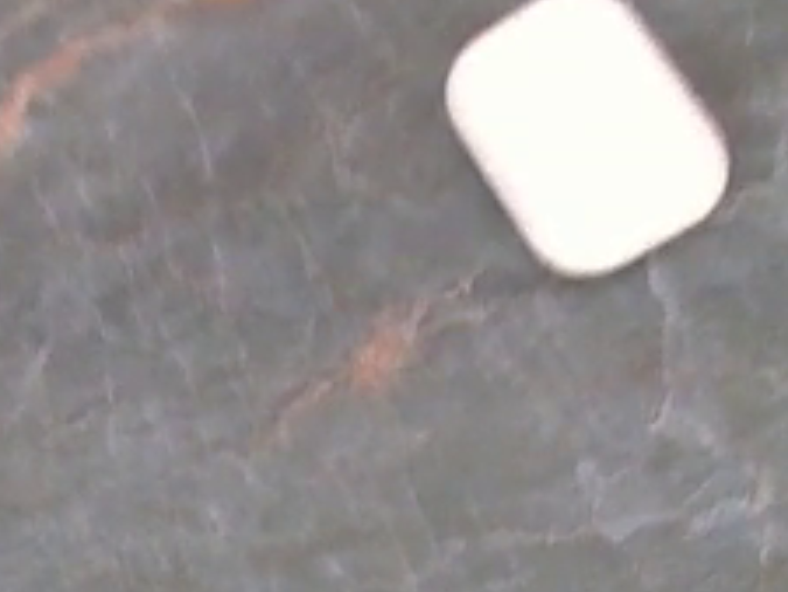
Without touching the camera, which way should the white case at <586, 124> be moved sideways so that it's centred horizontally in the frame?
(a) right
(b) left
b
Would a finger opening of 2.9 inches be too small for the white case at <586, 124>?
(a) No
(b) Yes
a
